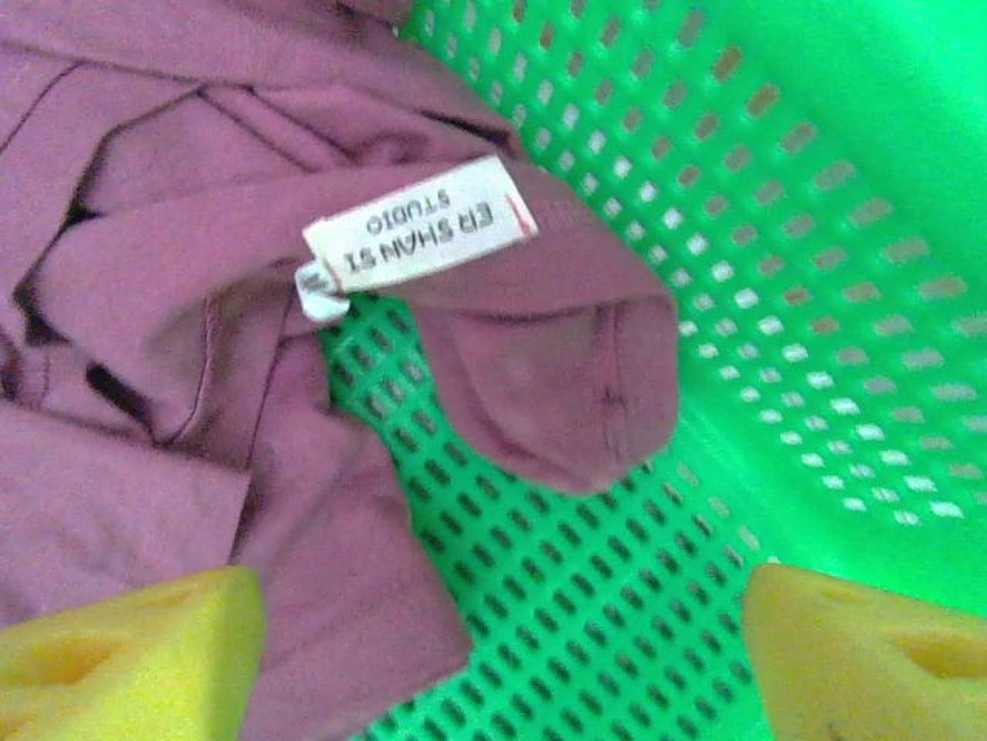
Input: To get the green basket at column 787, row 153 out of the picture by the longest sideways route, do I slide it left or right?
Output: left
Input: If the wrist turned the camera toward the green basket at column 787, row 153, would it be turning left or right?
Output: right
